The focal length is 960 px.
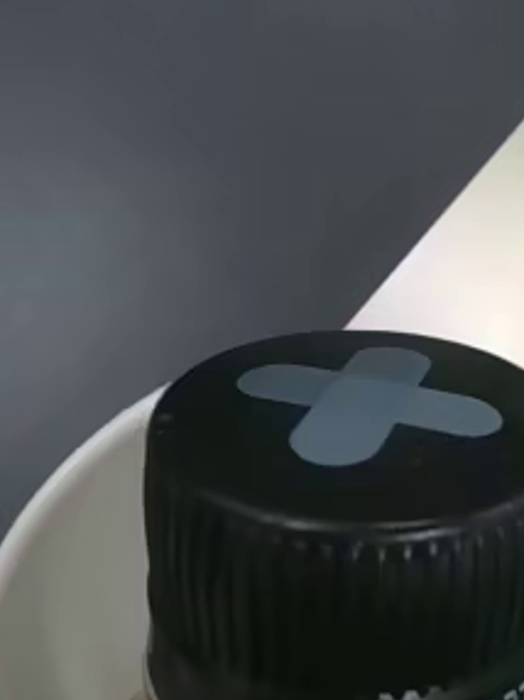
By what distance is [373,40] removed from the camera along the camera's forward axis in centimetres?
51.7

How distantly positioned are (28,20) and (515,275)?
0.278 m

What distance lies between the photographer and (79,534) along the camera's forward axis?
26.2 cm

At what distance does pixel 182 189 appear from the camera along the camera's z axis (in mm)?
505

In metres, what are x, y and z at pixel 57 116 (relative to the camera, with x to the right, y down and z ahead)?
(-0.101, -0.115, 0.515)

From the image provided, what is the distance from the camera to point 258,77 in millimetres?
515

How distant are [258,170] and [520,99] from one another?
13.9 centimetres

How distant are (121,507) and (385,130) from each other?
299mm

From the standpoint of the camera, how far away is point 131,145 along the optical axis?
0.510 m

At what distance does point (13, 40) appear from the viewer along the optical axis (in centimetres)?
52.4

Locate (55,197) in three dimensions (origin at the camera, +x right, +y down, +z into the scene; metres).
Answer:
(-0.102, -0.074, 0.507)

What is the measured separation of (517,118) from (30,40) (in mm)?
250

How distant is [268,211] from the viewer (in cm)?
50.0

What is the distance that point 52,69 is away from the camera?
520 millimetres

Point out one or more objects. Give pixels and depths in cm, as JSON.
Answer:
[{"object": "gray bin", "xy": [18, 647], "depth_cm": 25.5}]
